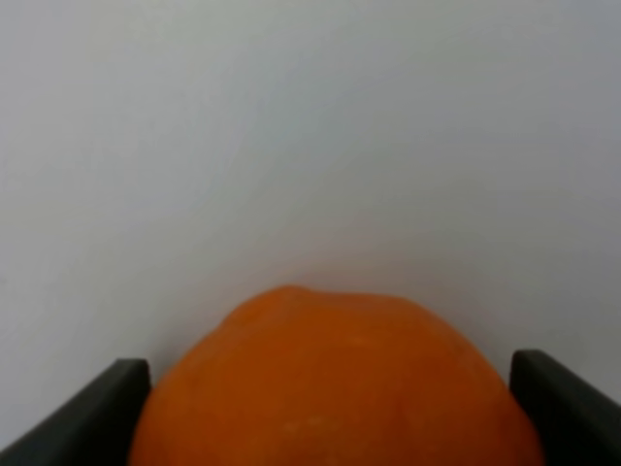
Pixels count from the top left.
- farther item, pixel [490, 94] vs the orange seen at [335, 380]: pixel [490, 94]
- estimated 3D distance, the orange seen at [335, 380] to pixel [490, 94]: 2.7 inches
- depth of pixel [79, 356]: 5.4 inches
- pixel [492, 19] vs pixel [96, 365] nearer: pixel [492, 19]
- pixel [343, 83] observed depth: 4.8 inches
